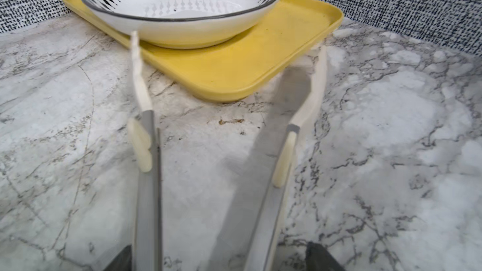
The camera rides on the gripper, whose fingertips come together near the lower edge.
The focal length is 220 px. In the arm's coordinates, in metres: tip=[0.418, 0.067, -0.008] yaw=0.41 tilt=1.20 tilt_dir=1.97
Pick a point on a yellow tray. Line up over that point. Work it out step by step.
Yellow tray: at (222, 72)
Spot straight below the gripper: (225, 262)
Offset right in the picture ≈ -0.004 m
Offset up in the picture ≈ 0.132 m
Picture right, in the arm's axes = (cos(yaw), sin(yaw)) = (cos(0.41), sin(0.41)) = (0.917, 0.399)
Picture up, in the arm's axes = (-sin(yaw), cos(yaw)) = (-0.399, 0.917)
Move = offset right × picture right + offset up × picture up = -0.004 × (0.917, 0.399) + 0.132 × (-0.399, 0.917) = (-0.056, 0.119) m
Goal = tip + move = (0.418, 0.067) + (-0.056, 0.119) = (0.362, 0.186) m
Length of the move = √((-0.056)² + 0.119²) = 0.132 m
Lined up before moving (within 0.02 m)? 0.132 ≥ 0.02, so no
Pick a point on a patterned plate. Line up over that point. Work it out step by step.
Patterned plate: at (189, 1)
Spot straight below the gripper: (225, 262)
Offset right in the picture ≈ -0.046 m
Offset up in the picture ≈ 0.263 m
Picture right, in the arm's axes = (cos(yaw), sin(yaw)) = (cos(0.41), sin(0.41)) = (0.917, 0.399)
Picture up, in the arm's axes = (-sin(yaw), cos(yaw)) = (-0.399, 0.917)
Move = offset right × picture right + offset up × picture up = -0.046 × (0.917, 0.399) + 0.263 × (-0.399, 0.917) = (-0.147, 0.223) m
Goal = tip + move = (0.418, 0.067) + (-0.147, 0.223) = (0.271, 0.290) m
Length of the move = √((-0.147)² + 0.223²) = 0.267 m
Lined up before moving (within 0.02 m)? 0.267 ≥ 0.02, so no
